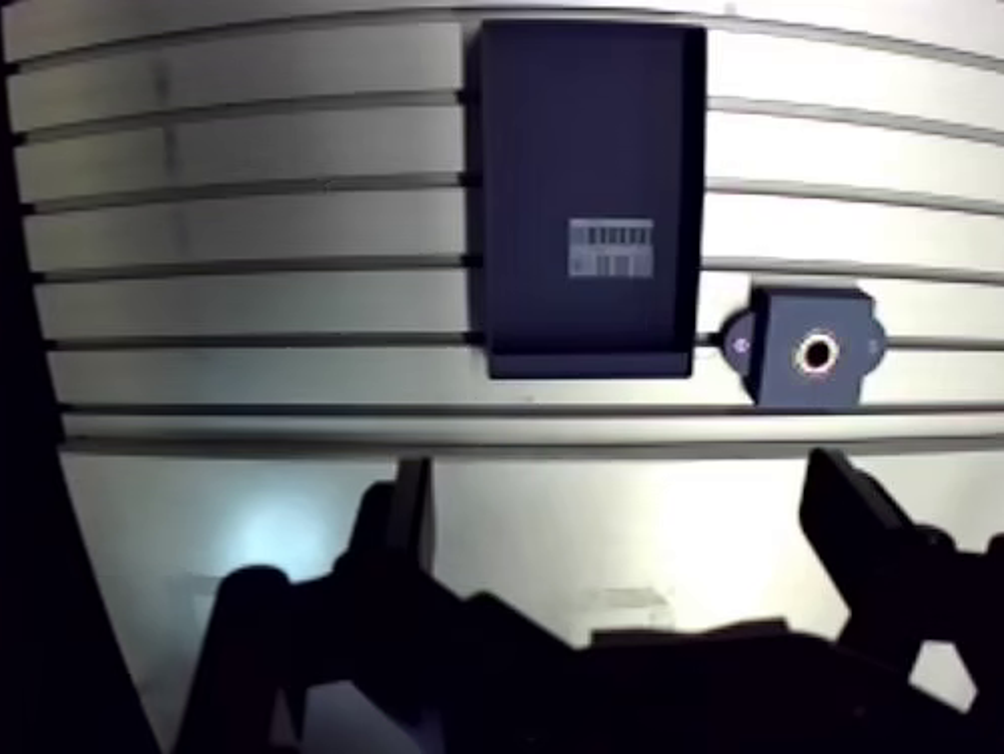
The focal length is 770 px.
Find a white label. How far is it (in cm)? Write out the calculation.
Pixel: (610, 245)
Edge pixels: (570, 248), (652, 248)
Apparent size = 652 - 570 = 82 px
Physical size ~ 5.0 cm
Distance from the camera = focal length * physical size / apparent size = 770 * 5.0 / 82 = 47.0 cm
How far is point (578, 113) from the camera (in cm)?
42.2
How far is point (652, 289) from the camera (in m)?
0.46
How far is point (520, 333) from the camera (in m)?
0.47
